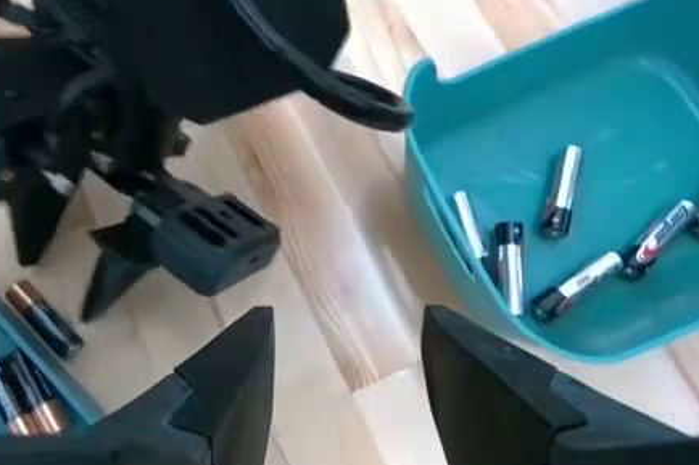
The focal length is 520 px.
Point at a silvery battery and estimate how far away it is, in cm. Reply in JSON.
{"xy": [640, 255], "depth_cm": 26.7}
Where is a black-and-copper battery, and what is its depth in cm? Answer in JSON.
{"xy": [53, 329], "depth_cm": 27.1}
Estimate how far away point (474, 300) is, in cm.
23.8
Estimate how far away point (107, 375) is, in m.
0.27
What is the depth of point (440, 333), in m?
0.09
